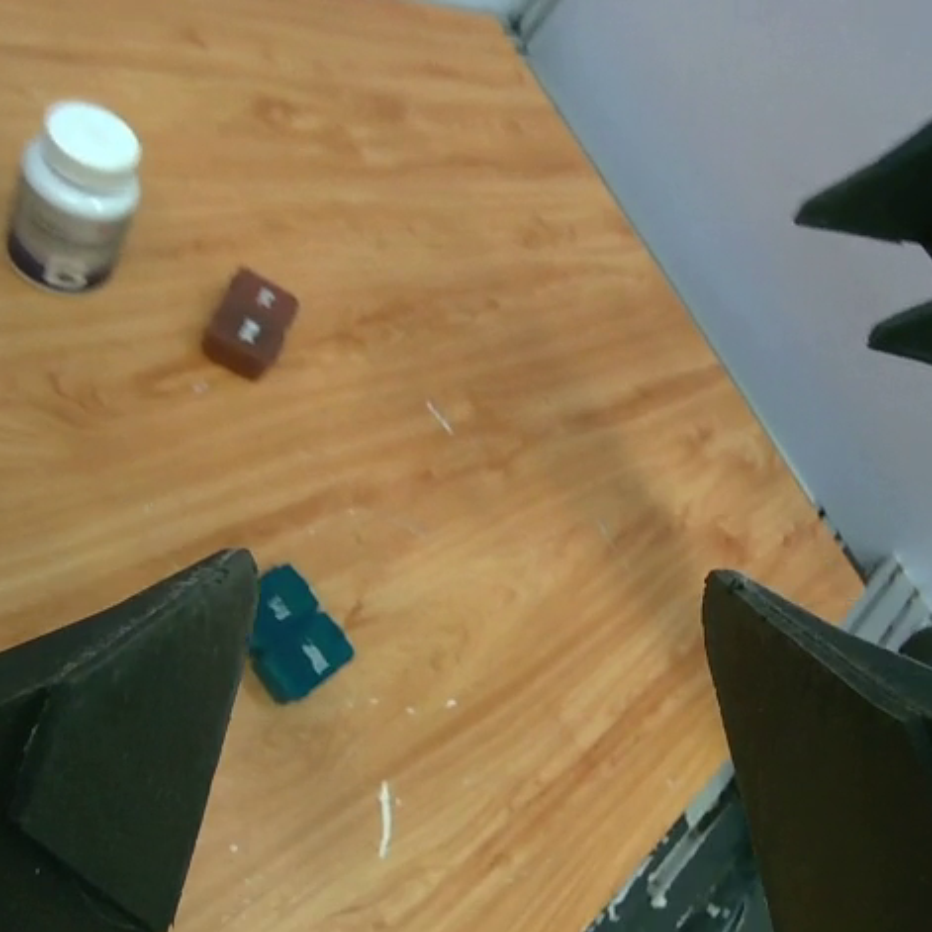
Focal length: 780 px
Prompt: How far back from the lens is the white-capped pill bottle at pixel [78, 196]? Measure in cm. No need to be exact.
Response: 34 cm.

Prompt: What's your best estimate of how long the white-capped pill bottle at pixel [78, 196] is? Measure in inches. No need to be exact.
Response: It's 4 in long.

